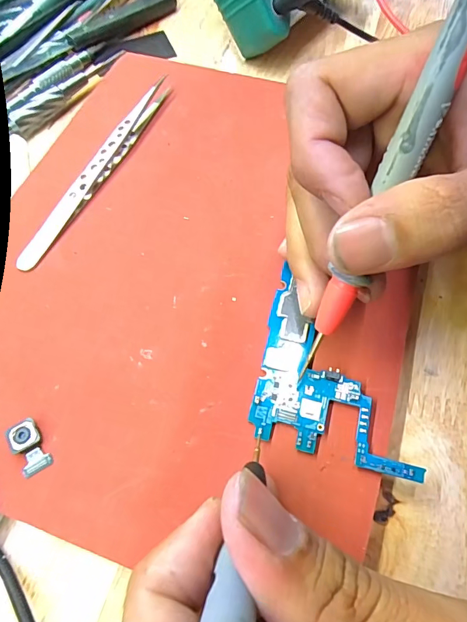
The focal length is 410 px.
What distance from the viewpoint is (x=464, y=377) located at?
0.163 metres

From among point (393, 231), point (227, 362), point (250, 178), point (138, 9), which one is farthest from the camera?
point (138, 9)

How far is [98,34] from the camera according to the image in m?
0.260

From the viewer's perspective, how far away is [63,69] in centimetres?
25.0

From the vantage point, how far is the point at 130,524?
0.444ft

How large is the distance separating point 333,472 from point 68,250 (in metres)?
0.145

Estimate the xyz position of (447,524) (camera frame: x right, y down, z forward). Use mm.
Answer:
(73, 73, 140)

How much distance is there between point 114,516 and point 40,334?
7.8 centimetres

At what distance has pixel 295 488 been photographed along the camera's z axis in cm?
13.9

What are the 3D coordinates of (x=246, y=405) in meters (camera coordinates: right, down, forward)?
(0.005, 0.035, 0.152)

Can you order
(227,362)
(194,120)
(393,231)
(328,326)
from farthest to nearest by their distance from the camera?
(194,120) > (227,362) > (328,326) > (393,231)

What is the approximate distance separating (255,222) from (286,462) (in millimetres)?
107

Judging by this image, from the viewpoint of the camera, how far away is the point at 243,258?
0.183 metres

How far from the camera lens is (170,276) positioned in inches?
7.05

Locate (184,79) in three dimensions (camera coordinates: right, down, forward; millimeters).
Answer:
(-29, -136, 241)

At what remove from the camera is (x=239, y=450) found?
144mm

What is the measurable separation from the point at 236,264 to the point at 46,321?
0.084 metres

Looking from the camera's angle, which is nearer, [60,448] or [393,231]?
[393,231]

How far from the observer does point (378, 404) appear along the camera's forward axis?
0.152 metres

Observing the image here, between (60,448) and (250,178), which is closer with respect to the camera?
(60,448)

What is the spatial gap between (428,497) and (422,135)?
119 mm

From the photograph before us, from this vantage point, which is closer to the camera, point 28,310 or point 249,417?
point 249,417

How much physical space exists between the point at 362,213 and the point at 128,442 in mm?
110
